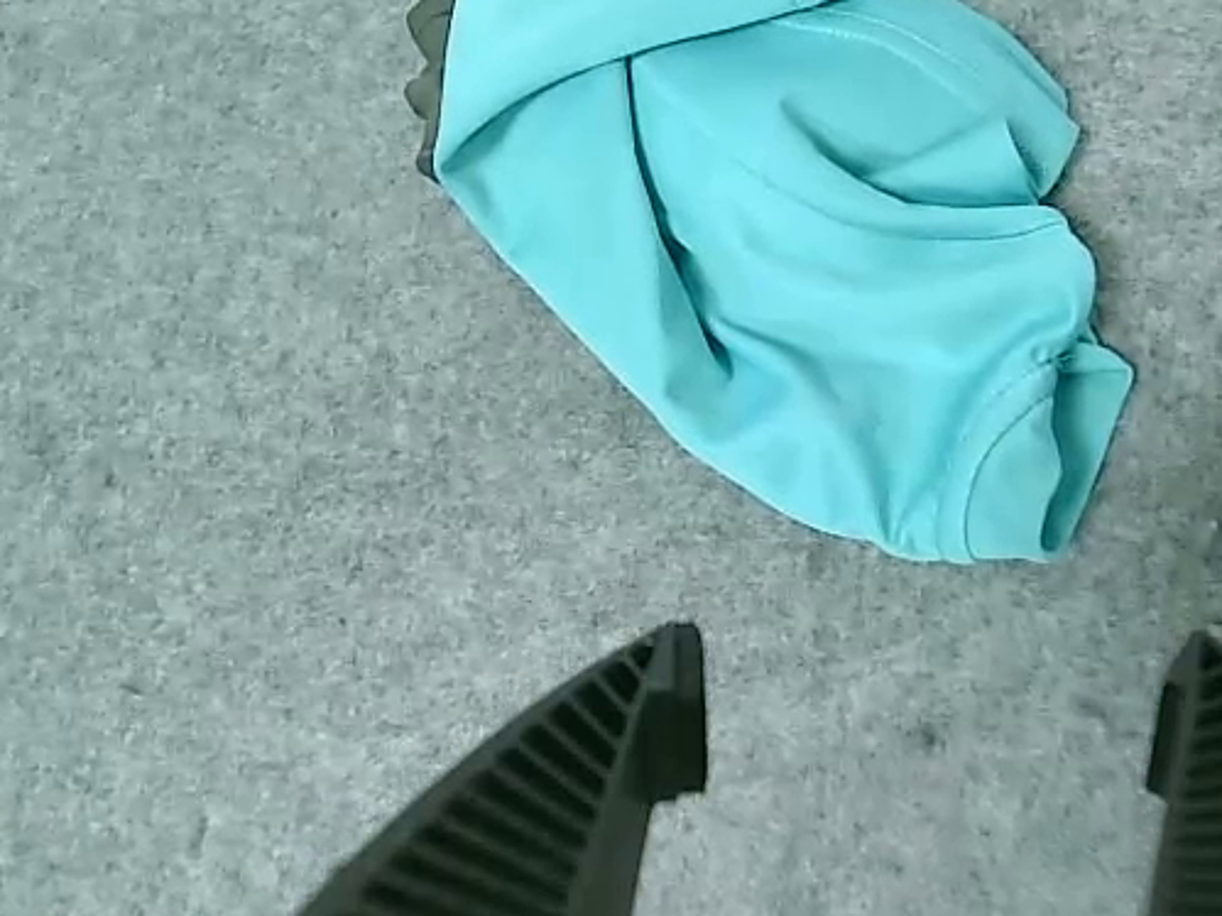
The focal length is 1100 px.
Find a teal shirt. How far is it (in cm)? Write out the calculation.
Position in the image: (799, 253)
Opposite edges: (471, 221), (1064, 221)
Span in pixels = 1064 - 471 = 593 px
Real span ≈ 16.0 cm
Depth = focal length * real span / span in pixels = 1100 * 16.0 / 593 = 29.7 cm
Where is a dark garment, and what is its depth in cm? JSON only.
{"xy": [437, 28], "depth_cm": 33.0}
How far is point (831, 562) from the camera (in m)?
0.296
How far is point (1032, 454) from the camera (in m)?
0.262
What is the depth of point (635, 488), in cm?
31.6
